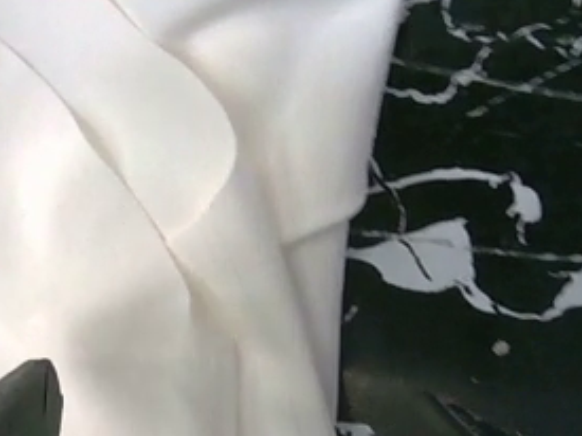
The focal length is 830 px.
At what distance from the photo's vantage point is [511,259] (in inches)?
6.09

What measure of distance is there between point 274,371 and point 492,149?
0.187 feet

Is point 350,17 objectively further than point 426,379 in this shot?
No

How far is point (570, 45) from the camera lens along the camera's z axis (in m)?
0.14

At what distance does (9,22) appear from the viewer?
0.474ft

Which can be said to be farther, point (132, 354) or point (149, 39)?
point (132, 354)

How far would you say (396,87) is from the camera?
149mm

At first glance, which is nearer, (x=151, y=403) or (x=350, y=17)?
(x=350, y=17)

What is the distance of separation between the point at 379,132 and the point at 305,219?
0.81 inches

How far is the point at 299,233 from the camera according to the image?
0.489ft

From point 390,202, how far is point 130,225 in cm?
4.8

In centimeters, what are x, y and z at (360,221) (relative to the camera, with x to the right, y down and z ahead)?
(1.3, 0.1, 15.6)

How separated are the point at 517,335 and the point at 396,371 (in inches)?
0.94

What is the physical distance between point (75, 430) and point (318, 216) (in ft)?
0.23

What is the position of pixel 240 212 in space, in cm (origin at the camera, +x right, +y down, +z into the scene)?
(-0.9, -0.1, 14.5)

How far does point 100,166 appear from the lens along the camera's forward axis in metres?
0.15

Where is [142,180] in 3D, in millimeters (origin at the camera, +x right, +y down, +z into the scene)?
(-26, -6, 147)

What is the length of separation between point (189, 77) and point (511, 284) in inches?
2.74

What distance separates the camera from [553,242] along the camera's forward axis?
0.502 ft

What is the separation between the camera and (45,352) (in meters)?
0.16

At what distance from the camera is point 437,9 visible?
14.5 cm
